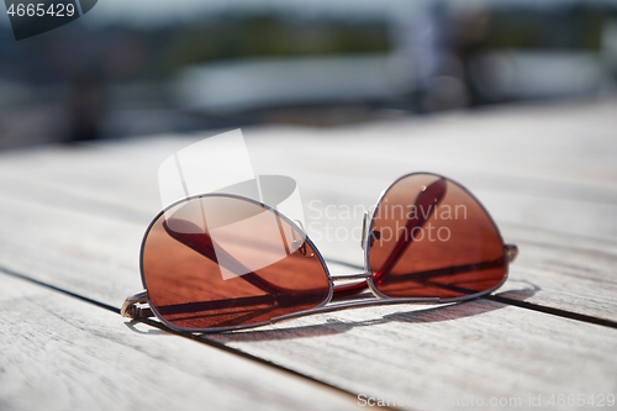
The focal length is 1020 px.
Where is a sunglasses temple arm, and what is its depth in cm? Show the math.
Pixel: (415, 224)
Endpoints: (378, 275), (443, 179)
Apparent span = √((443 − 378)² + (275 − 179)²) = 116 px
Real span ≈ 4.4 cm
Depth = focal length × real span ÷ apparent span = 1020 × 4.4 ÷ 116 = 38.7 cm
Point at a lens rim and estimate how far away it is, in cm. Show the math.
Pixel: (241, 326)
Endpoints: (140, 254), (330, 277)
Apparent span = √((330 − 140)² + (277 − 254)²) = 191 px
Real span ≈ 6.4 cm
Depth = focal length × real span ÷ apparent span = 1020 × 6.4 ÷ 191 = 34.2 cm
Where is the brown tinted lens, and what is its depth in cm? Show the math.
Pixel: (228, 265)
Endpoints: (142, 256), (325, 273)
Apparent span = √((325 − 142)² + (273 − 256)²) = 184 px
Real span ≈ 6.2 cm
Depth = focal length × real span ÷ apparent span = 1020 × 6.2 ÷ 184 = 34.4 cm
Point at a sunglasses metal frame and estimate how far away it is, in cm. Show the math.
Pixel: (328, 305)
Endpoints: (125, 301), (517, 249)
Apparent span = √((517 − 125)² + (301 − 249)²) = 395 px
Real span ≈ 13.1 cm
Depth = focal length × real span ÷ apparent span = 1020 × 13.1 ÷ 395 = 33.8 cm
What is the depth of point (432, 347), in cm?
31.0
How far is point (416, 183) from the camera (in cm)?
37.9
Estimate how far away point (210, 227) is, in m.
0.345
